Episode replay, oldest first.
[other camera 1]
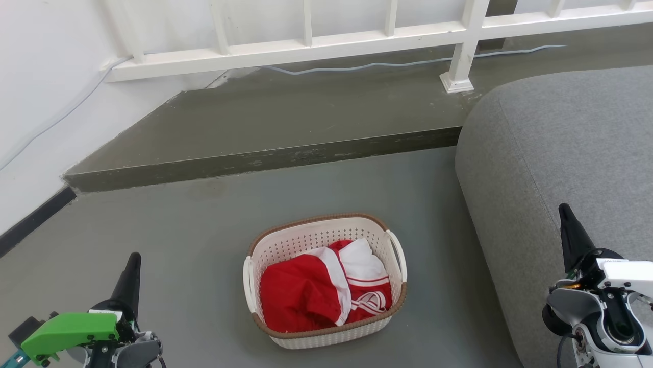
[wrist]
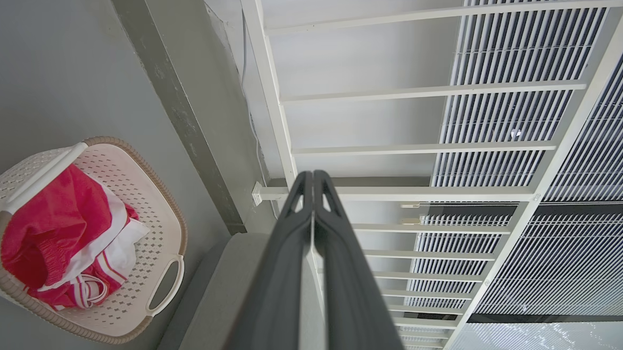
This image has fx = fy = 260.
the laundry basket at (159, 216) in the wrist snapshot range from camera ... 499 mm
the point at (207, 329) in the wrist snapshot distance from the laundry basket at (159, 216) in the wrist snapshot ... 278 mm
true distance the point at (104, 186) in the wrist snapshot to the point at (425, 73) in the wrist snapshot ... 968 mm
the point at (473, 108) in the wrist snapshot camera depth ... 764 mm
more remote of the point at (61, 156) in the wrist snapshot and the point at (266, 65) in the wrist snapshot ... the point at (266, 65) in the wrist snapshot
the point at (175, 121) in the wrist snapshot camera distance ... 667 mm
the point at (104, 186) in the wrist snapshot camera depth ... 431 mm
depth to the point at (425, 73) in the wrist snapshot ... 902 mm
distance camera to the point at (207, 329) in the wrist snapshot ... 569 mm
